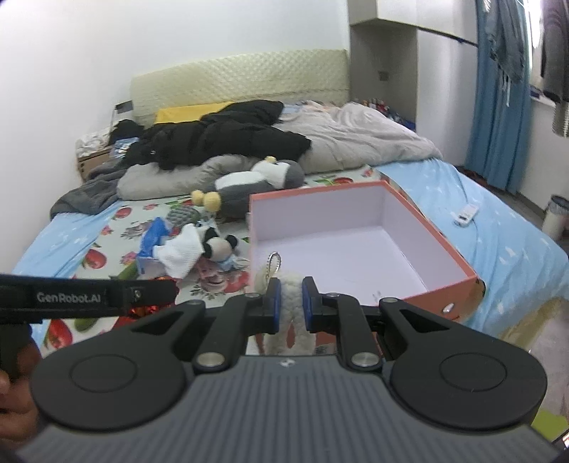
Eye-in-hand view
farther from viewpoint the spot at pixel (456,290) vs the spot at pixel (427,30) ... spot at pixel (427,30)
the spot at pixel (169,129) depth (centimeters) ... 91.2
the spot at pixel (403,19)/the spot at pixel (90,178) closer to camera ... spot at pixel (90,178)
